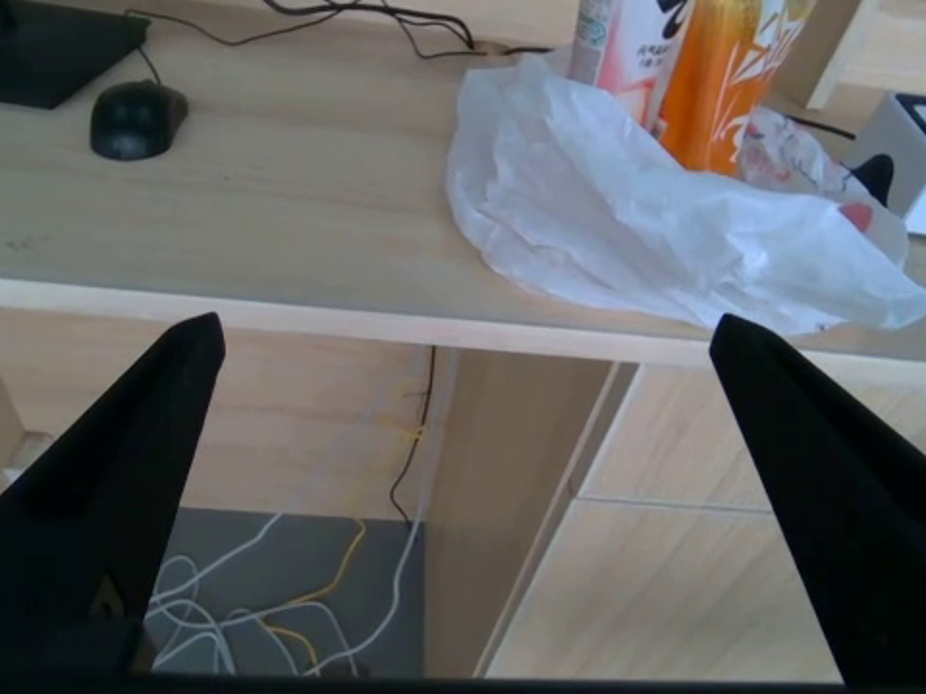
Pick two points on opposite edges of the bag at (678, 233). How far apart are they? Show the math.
Real size: about 28.1 cm
Endpoints: (454, 139), (900, 326)
Apparent size = sqrt((900 - 454)^2 + (326 - 139)^2) = 484 px
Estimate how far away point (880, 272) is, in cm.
28.2
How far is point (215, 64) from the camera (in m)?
0.539
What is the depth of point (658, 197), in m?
0.275
